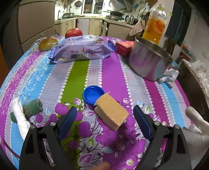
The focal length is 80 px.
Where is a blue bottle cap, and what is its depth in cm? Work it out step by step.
Location: (93, 94)
Opposite edges: (84, 102), (99, 86)
Size in the image = √((99 - 84)² + (102 - 86)²) = 22 px
Actual size ≈ 4.2 cm
Distance from the camera = focal length · actual size / size in the image = 80 · 4.2 / 22 = 15.3 cm
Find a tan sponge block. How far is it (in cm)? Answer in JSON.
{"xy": [111, 112], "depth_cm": 10.6}
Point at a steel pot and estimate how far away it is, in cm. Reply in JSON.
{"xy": [147, 62], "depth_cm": 18.3}
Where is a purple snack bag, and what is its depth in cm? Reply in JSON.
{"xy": [80, 51], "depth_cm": 19.3}
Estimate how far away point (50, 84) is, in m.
0.152
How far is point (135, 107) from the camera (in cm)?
10.9
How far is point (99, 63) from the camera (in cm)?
22.3
